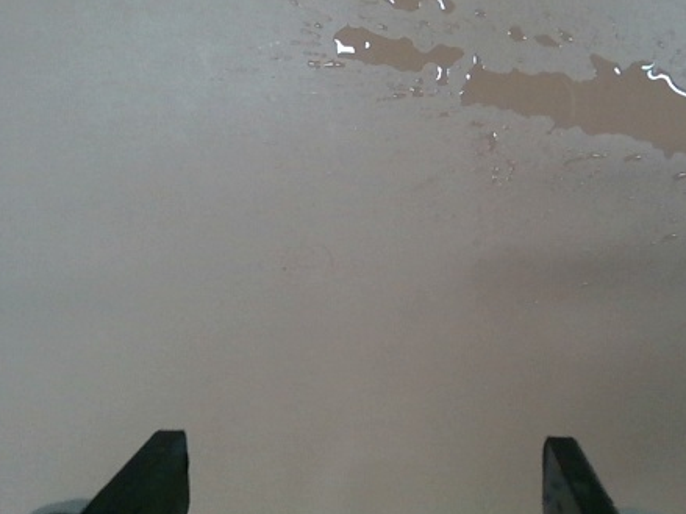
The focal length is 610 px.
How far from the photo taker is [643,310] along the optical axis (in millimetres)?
610

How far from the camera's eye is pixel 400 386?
0.665 meters

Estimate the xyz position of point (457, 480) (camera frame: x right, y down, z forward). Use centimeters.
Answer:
(13.1, 25.4, 68.5)

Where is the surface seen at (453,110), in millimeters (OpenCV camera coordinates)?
(110, -145, 585)

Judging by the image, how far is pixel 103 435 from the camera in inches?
28.56

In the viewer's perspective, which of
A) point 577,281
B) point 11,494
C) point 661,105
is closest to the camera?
point 661,105

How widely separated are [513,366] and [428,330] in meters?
0.100

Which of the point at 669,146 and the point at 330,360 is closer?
the point at 669,146

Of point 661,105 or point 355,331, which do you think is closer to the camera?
point 661,105

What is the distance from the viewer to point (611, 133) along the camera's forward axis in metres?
0.570

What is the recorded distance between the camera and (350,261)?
63.7 centimetres

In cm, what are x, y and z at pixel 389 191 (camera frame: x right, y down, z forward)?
(4.9, -6.7, 61.4)

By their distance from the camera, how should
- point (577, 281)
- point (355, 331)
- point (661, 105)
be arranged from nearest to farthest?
1. point (661, 105)
2. point (577, 281)
3. point (355, 331)

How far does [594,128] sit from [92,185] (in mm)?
514

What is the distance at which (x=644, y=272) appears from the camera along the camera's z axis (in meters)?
0.600

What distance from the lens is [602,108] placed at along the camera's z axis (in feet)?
1.856

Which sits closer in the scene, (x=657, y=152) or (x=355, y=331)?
(x=657, y=152)

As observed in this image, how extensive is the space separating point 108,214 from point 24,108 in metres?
0.133

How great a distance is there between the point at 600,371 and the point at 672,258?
14.2cm

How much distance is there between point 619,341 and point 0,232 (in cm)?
66.9

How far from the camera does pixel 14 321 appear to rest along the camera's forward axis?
0.703m

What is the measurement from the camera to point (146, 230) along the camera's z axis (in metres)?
0.658

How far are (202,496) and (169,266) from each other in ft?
0.910
